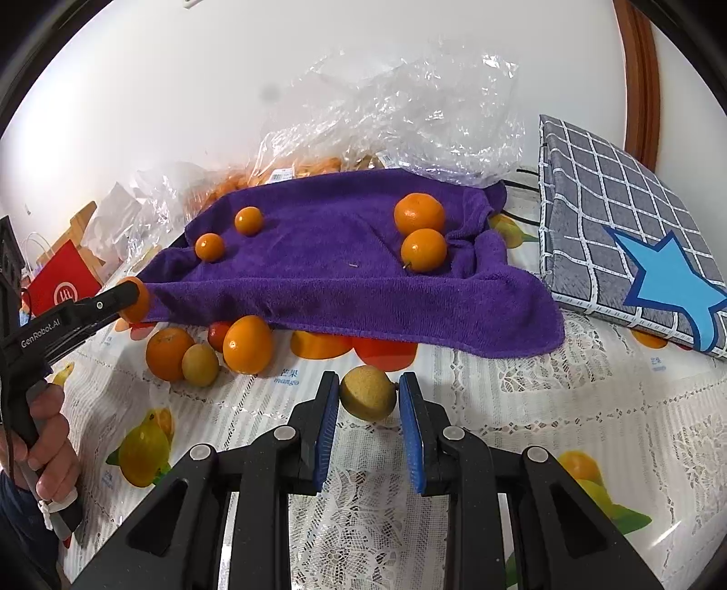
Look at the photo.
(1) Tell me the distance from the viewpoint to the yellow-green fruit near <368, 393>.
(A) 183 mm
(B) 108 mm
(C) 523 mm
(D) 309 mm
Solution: (B)
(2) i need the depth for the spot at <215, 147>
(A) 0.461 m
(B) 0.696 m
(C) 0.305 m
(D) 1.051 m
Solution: (A)
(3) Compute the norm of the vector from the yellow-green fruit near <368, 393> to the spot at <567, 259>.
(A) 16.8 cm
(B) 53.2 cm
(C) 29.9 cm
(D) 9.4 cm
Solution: (A)
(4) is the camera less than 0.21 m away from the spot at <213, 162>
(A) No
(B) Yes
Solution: (A)
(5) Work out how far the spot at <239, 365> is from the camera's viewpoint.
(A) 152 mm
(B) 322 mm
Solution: (A)
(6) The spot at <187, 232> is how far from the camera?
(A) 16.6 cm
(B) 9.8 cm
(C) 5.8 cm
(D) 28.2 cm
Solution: (D)
